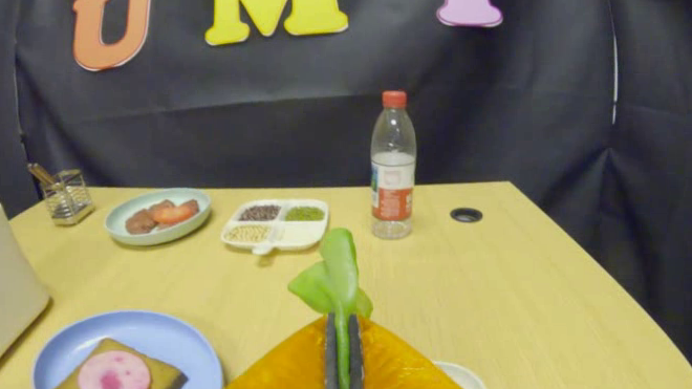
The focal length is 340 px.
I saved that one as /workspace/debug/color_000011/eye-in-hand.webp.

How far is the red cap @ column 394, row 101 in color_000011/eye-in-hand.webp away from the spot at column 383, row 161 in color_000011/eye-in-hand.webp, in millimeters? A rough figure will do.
Approximately 96 mm

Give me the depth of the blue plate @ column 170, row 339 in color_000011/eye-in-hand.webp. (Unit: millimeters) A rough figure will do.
Approximately 280 mm

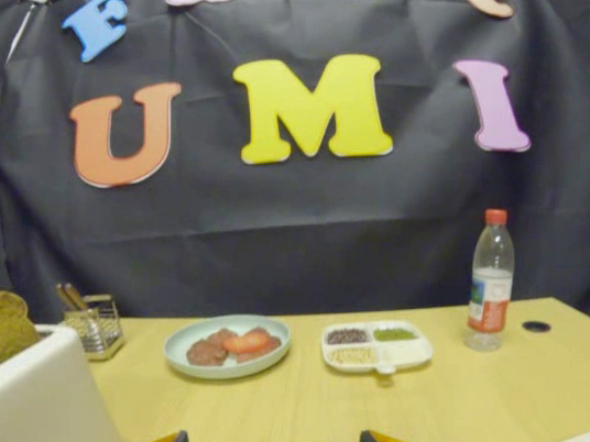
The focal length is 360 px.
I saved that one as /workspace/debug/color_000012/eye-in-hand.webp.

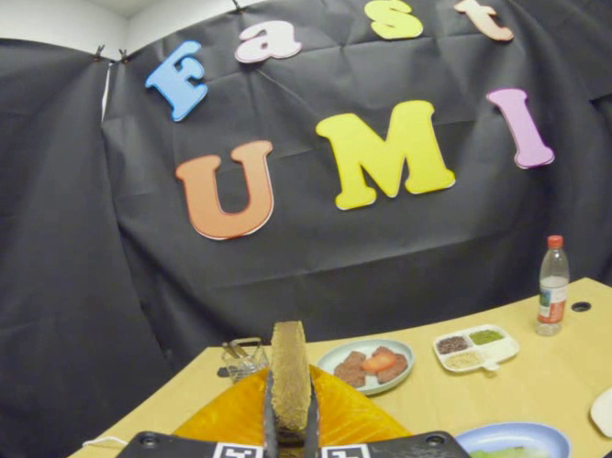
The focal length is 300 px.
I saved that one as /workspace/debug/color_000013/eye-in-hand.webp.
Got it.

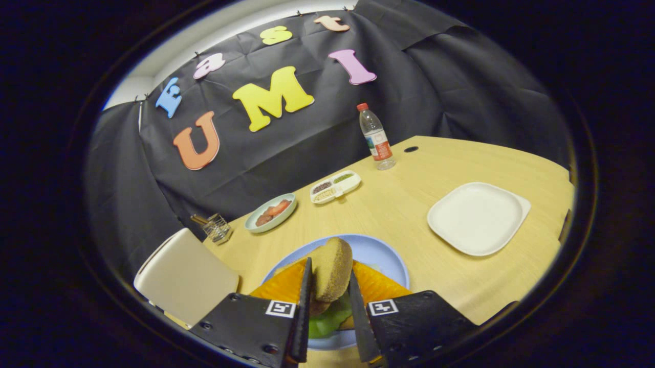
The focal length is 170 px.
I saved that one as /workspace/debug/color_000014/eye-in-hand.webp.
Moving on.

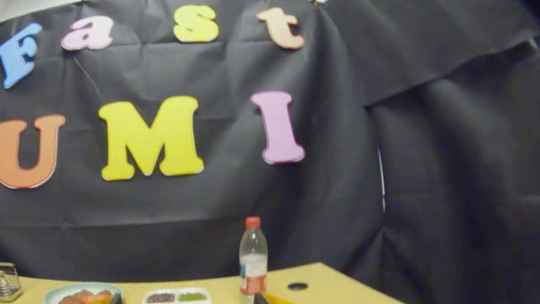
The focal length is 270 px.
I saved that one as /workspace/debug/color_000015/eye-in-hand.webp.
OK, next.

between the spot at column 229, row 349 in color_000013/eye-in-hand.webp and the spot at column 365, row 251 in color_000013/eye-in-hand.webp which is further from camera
The spot at column 365, row 251 in color_000013/eye-in-hand.webp

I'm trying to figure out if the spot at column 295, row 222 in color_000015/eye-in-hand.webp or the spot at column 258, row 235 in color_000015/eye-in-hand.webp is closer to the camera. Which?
The spot at column 258, row 235 in color_000015/eye-in-hand.webp

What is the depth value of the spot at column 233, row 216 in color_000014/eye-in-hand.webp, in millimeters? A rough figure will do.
Approximately 797 mm

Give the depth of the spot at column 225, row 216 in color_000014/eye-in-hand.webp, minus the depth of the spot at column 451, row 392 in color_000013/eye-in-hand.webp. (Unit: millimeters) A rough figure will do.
406 mm

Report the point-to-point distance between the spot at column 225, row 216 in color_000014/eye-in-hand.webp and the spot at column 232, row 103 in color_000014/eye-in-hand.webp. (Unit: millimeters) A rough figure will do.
Approximately 723 mm

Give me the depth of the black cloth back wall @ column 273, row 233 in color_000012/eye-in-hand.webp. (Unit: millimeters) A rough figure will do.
Approximately 822 mm

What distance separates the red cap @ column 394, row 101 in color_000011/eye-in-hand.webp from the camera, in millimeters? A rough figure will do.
Approximately 426 mm

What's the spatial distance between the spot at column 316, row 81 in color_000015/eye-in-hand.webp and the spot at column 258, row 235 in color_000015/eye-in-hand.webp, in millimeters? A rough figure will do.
Approximately 771 mm

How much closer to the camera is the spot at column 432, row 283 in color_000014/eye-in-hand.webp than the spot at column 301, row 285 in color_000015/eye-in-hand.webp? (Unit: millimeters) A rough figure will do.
496 mm

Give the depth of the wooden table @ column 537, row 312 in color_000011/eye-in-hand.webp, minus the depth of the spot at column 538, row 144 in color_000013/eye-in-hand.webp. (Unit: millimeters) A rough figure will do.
-363 mm

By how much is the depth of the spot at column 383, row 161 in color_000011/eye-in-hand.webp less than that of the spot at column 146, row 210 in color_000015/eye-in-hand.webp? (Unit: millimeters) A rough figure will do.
325 mm

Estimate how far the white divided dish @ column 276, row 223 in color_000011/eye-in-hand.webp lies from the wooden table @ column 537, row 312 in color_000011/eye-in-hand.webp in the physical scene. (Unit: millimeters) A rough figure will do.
Approximately 406 mm

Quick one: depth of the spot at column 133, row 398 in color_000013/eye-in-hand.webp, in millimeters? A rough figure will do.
Approximately 655 mm

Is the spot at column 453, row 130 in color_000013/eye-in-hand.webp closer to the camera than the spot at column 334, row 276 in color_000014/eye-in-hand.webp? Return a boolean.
False

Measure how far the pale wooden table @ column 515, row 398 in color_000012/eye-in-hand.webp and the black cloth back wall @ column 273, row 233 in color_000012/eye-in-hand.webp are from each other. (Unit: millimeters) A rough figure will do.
Approximately 634 mm

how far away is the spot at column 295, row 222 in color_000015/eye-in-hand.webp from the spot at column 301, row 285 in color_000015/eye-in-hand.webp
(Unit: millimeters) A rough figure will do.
Approximately 354 mm

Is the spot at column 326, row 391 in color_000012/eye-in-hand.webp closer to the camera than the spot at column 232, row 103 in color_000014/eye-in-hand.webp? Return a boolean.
True

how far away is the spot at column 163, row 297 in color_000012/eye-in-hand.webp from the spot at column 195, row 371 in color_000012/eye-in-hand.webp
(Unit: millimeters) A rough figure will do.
Approximately 445 mm

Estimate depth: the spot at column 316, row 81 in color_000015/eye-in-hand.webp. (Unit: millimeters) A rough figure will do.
Approximately 1054 mm

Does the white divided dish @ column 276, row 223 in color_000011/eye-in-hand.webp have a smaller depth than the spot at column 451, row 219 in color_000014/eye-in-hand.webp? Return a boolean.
False

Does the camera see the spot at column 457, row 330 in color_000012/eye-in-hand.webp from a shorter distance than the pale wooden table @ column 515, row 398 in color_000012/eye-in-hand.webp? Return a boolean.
False

